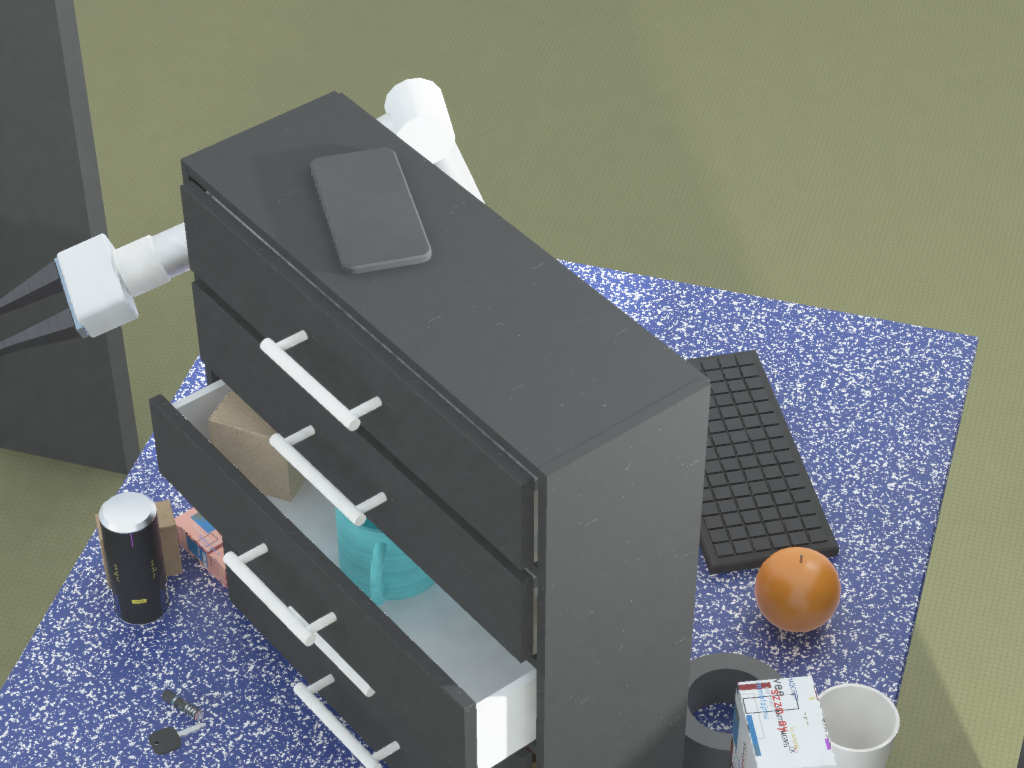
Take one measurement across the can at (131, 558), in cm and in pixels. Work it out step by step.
True span ~ 5.1 cm
Endpoints: (107, 562), (162, 554)
Span in the image = sqrt((162 - 107)**2 + (562 - 554)**2) = 56 px
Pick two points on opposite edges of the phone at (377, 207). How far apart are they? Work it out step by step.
True span ~ 7.2 cm
Endpoints: (328, 224), (411, 197)
Span in the image = sqrt((411 - 328)**2 + (224 - 197)**2) = 87 px
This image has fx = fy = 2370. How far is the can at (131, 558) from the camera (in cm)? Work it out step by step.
Depth = focal length * true span / span in the image = 2370 * 5.1 / 56 = 215.8 cm
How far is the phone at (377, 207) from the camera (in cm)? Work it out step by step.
Depth = focal length * true span / span in the image = 2370 * 7.2 / 87 = 196.1 cm
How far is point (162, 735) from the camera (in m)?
2.165
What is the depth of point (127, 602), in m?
2.244
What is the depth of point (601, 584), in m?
1.795
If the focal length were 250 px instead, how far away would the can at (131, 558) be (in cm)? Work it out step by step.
Depth = focal length * true span / span in the image = 250 * 5.1 / 56 = 22.8 cm
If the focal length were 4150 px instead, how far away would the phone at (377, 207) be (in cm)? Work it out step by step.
Depth = focal length * true span / span in the image = 4150 * 7.2 / 87 = 343.4 cm
